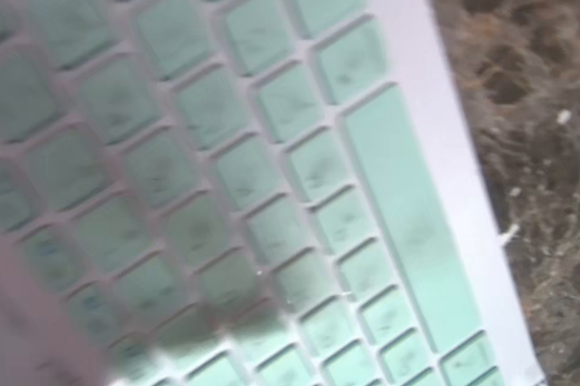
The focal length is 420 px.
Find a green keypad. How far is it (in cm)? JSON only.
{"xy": [115, 92], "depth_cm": 9.7}
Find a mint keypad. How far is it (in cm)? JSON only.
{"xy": [8, 87], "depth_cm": 9.2}
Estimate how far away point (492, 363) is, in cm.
15.0
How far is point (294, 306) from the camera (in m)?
0.124
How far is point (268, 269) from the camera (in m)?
0.119
